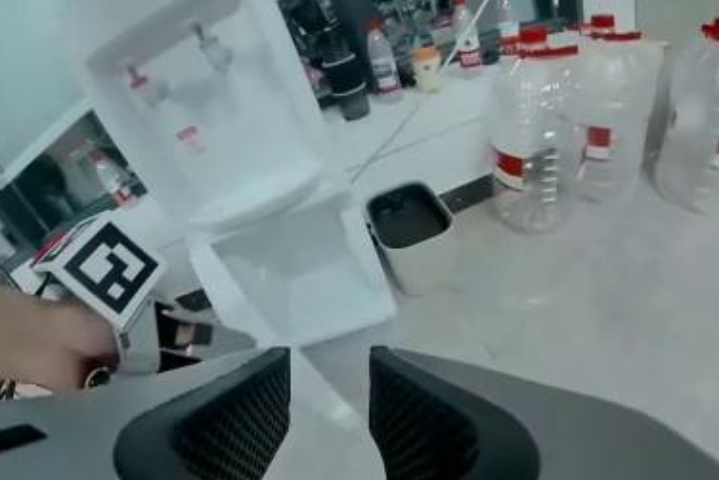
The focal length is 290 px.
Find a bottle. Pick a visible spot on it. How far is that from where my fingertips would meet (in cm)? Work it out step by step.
Where the fingertips would meet: pixel (324, 340), depth ≈ 10.7 cm
Bottle: pixel (383, 62), depth ≈ 72.8 cm
Forward = object depth − fingertip depth = 72.8 − 10.7 = 62.1 cm
Right of the fingertips ≈ 11.6 cm
Down from the fingertips ≈ -43.4 cm
Distance = √(forward² + right² + down²) = √(62.1² + 11.6² + (-43.4)²) = 76.6 cm
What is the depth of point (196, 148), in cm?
41.2
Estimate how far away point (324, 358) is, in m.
0.642
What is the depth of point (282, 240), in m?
0.682
